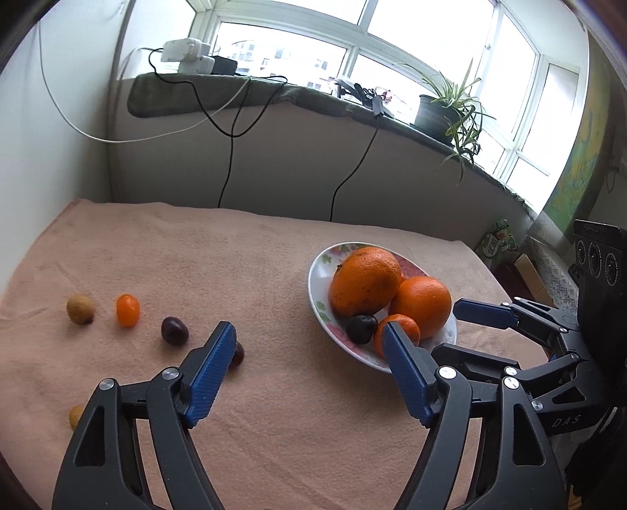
| the peach cloth @ 274,432 distance from lens | 13.9 cm |
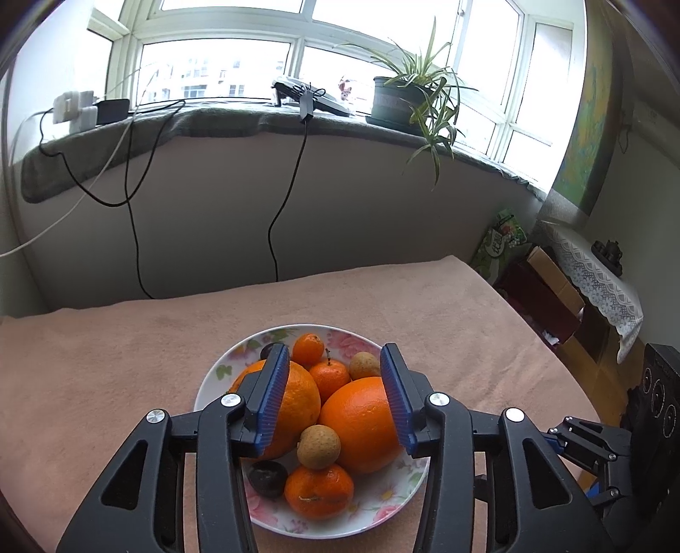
| point 336,373 distance from lens | 19.6 cm |
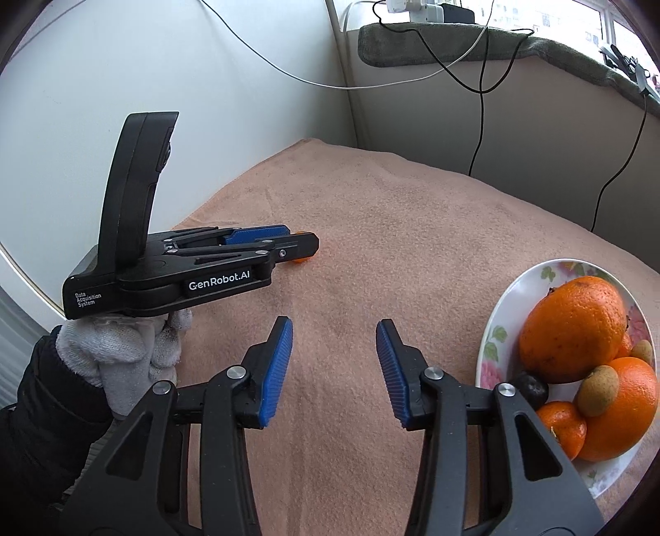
| the floral bowl @ 495,313 distance from lens | 12.7 cm |
